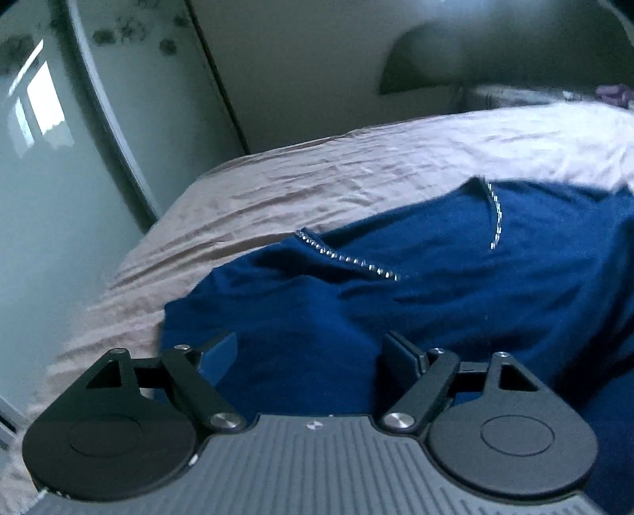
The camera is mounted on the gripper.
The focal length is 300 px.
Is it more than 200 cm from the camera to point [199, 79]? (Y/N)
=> N
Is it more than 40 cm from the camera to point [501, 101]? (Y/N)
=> Y
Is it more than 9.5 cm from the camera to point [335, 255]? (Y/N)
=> Y
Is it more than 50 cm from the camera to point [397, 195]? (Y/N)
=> N
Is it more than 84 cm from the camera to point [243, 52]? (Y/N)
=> Y
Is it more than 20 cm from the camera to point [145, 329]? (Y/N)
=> Y
